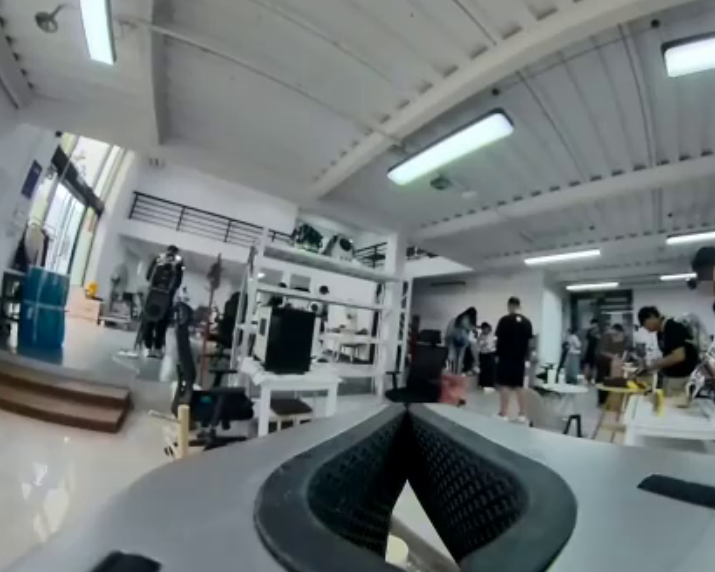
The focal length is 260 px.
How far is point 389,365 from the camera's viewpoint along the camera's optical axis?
350.6cm

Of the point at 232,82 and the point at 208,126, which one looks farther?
the point at 208,126

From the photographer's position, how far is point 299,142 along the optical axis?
240.3cm

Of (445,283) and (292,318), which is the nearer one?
(292,318)

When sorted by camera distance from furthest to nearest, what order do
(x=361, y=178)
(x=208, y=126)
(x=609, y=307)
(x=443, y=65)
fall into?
(x=609, y=307) → (x=361, y=178) → (x=208, y=126) → (x=443, y=65)

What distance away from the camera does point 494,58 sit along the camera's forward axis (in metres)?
1.08

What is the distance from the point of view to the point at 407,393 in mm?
2738

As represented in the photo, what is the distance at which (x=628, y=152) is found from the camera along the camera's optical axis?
1.44 m

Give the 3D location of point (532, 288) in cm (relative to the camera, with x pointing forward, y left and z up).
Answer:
(459.0, -350.6, -7.6)

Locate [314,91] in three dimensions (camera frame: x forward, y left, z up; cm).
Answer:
(174.7, 36.9, 148.0)

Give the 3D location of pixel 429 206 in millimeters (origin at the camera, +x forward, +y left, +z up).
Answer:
(3349, -958, 1075)

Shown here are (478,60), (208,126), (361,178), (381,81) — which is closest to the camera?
(478,60)

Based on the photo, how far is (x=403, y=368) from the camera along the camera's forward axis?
3.15 meters

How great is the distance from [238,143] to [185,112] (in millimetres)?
620

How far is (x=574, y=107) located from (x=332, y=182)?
236.9cm

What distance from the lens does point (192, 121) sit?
216.3 centimetres

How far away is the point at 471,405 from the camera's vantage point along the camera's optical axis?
11.925ft

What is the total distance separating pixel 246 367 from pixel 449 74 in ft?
8.50

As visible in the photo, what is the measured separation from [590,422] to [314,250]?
4217 millimetres

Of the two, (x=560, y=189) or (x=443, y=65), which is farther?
(x=560, y=189)

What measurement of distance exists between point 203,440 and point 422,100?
291.1 centimetres

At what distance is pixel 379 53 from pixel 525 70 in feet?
3.16

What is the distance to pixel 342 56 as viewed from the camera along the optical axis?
140.2cm
